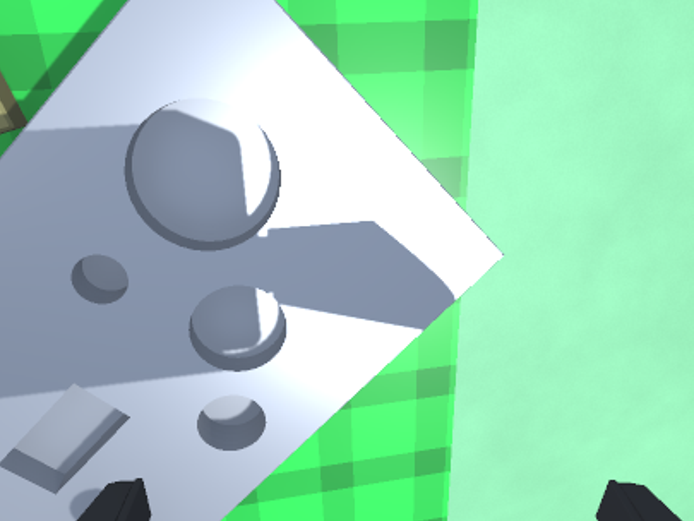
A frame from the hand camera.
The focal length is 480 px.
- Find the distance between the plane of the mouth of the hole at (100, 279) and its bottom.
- 9 mm.
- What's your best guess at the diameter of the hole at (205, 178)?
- 40 mm.
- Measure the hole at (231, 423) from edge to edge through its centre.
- 22 mm.
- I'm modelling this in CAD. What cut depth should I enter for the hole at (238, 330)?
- 8 mm.
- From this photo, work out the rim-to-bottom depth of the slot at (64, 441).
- 9 mm.
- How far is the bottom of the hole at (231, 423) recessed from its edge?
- 13 mm.
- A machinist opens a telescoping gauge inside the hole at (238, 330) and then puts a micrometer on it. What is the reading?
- 29 mm.
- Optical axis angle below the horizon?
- 67°.
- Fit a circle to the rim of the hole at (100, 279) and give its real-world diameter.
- 15 mm.
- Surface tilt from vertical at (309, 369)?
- 90°.
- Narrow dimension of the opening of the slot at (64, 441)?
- 20 mm.
